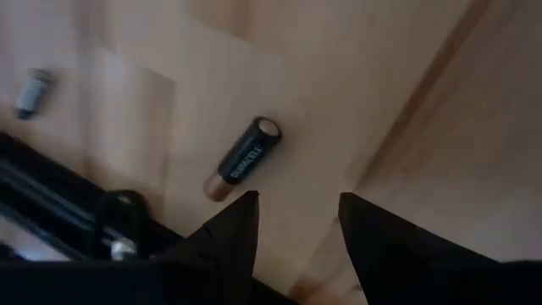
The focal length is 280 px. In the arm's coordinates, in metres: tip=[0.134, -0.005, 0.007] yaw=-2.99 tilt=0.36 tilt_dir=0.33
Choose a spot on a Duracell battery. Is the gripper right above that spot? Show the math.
Duracell battery: pixel (258, 140)
Spot straight below the gripper: (309, 182)
Offset right in the image ≈ -0.021 m
Offset up in the image ≈ 0.019 m
Image right, in the arm's axes = (cos(yaw), sin(yaw)) = (cos(-2.99), sin(-2.99)) = (-0.989, -0.151)
Image up, in the arm's axes = (-sin(yaw), cos(yaw)) = (0.151, -0.989)
Move = offset right × image right + offset up × image up = -0.021 × (-0.989, -0.151) + 0.019 × (0.151, -0.989) = (0.024, -0.016) m
Target = tip + move = (0.134, -0.005) + (0.024, -0.016) = (0.158, -0.021) m
Distance to move = √(0.024² + (-0.016)²) = 0.029 m
Lined up (within 0.02 m)? 0.029 ≥ 0.02, so no
